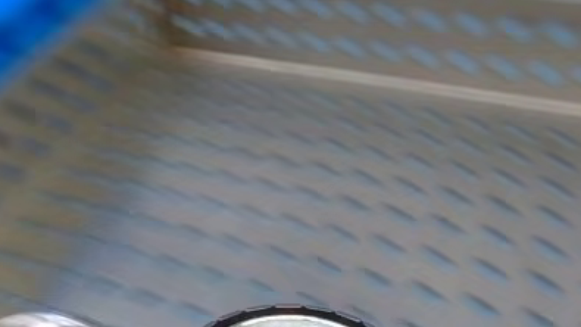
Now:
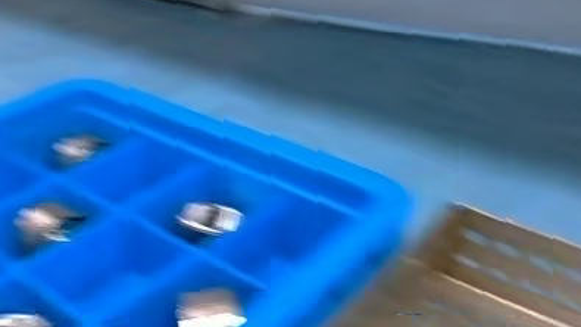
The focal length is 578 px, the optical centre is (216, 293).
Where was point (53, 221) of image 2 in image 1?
out of view
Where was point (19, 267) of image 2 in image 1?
out of view
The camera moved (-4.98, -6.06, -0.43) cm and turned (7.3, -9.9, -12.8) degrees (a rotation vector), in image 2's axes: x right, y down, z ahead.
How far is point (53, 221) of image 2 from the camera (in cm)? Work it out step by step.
Same point in image 1: out of view, so can't triangulate
Depth ≈ 27.2 cm
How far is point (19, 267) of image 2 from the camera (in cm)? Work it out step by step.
Same point in image 1: out of view, so can't triangulate
Depth ≈ 24.4 cm
